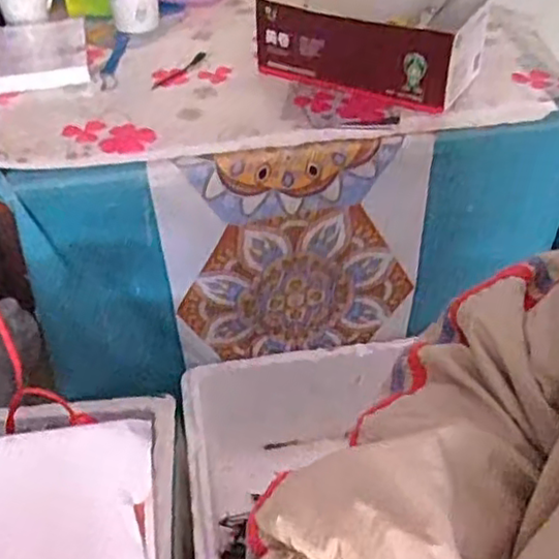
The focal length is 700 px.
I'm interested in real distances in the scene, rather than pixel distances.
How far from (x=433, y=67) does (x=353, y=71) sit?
9.0 cm

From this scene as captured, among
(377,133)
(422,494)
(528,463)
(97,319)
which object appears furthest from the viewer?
(97,319)

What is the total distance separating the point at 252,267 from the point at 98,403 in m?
0.27

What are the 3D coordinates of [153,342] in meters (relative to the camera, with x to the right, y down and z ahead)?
(-0.171, 0.085, 0.938)

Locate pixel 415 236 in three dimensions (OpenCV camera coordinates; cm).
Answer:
(17.2, -5.4, 90.0)

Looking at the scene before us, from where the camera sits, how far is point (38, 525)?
1.532 ft

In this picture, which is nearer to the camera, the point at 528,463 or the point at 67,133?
the point at 528,463

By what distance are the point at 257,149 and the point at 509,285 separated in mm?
456

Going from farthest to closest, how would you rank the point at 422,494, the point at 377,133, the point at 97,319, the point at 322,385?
the point at 322,385 > the point at 97,319 > the point at 377,133 > the point at 422,494

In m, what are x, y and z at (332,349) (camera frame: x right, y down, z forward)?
(0.074, 0.099, 0.980)

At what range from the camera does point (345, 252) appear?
2.915 feet

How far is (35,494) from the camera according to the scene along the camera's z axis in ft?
1.59

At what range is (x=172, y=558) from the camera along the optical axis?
0.77 meters

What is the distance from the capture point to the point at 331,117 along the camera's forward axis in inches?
32.48

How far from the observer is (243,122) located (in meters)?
0.83

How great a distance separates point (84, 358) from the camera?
36.15 inches

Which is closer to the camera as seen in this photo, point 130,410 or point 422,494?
point 422,494

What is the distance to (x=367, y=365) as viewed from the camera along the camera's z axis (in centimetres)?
97.3

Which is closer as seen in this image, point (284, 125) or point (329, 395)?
point (284, 125)

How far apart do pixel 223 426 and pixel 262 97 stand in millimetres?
464

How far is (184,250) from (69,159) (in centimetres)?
16.5

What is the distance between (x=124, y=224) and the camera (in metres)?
0.81

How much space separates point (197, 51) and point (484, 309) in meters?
0.70
